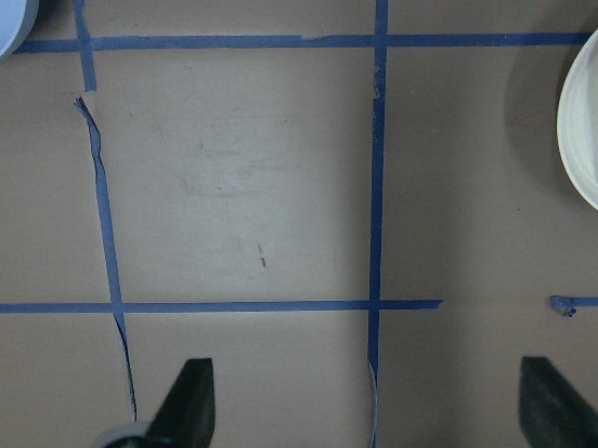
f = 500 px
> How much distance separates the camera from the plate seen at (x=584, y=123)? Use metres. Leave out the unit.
0.416
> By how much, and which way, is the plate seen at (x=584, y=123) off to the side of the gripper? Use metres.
0.201 to the right
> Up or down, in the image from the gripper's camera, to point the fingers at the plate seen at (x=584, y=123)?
up
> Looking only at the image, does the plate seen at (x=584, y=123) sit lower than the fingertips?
no
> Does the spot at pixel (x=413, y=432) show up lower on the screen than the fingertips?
yes
